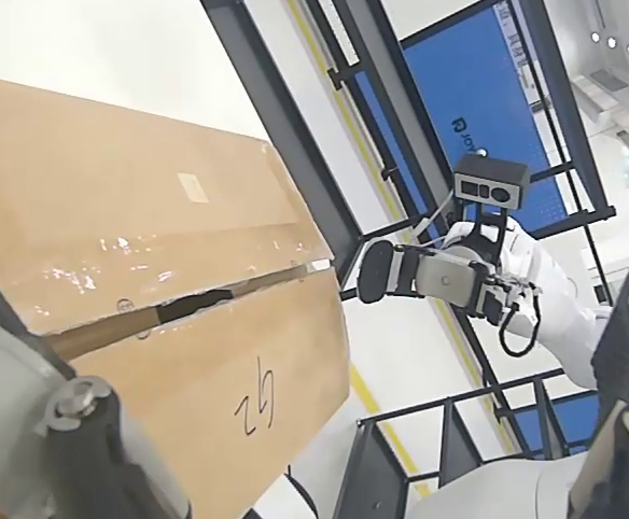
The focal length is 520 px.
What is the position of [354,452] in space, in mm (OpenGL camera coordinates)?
(153, -733, -1952)

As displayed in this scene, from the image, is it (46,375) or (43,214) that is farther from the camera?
(43,214)

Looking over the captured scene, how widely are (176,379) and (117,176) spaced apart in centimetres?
10.6

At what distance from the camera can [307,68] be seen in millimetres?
3087

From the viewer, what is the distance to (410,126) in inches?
46.20

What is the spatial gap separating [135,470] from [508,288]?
1.530 ft

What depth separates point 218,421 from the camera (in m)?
0.285

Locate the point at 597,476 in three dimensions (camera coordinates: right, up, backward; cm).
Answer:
(4.2, -3.2, -7.2)

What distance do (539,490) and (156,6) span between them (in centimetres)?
73.6

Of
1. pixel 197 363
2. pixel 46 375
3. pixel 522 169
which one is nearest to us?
pixel 46 375

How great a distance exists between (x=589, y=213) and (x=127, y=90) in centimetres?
92.5

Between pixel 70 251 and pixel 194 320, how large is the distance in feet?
0.248

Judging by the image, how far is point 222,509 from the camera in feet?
0.895

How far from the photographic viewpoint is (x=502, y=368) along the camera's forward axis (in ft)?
12.292

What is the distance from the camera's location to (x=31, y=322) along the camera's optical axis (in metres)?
0.192

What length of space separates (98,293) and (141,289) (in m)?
0.025

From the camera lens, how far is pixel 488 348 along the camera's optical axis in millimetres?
3710

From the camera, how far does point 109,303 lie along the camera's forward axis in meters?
0.231

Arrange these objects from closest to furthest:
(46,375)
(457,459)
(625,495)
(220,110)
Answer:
(625,495)
(46,375)
(220,110)
(457,459)

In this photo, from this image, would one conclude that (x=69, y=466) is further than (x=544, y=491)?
No

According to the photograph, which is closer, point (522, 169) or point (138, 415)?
point (138, 415)

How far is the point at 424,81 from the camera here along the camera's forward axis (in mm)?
3032

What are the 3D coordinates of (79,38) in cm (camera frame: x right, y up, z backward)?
(-23.5, 22.1, -53.4)
